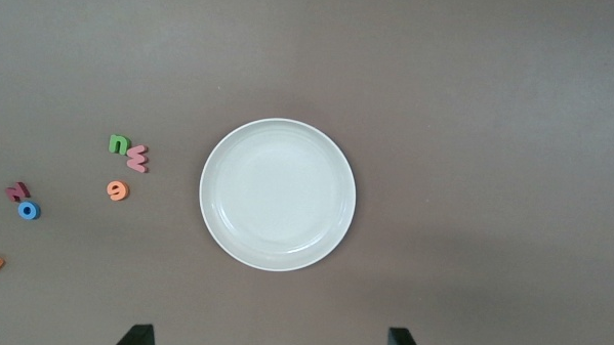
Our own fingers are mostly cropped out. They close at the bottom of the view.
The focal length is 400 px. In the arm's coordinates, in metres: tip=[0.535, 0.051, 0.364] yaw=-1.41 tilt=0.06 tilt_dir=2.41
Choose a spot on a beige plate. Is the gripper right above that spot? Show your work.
Beige plate: pixel (278, 193)
Going straight down, the gripper lands at: (303, 194)
Offset right in the picture ≈ -0.033 m
Offset up in the picture ≈ 0.000 m
Picture right, in the arm's axes = (cos(yaw), sin(yaw)) = (cos(-1.41), sin(-1.41)) = (0.160, -0.987)
Picture up, in the arm's axes = (-sin(yaw), cos(yaw)) = (0.987, 0.160)
Move = offset right · picture right + offset up · picture up = -0.033 · (0.160, -0.987) + 0.000 · (0.987, 0.160) = (-0.005, 0.033) m
New position = tip + move = (0.535, 0.051) + (-0.005, 0.033) = (0.530, 0.084) m
Distance to move = √((-0.005)² + 0.033²) = 0.033 m
Lined up (within 0.02 m)? 0.033 ≥ 0.02, so no
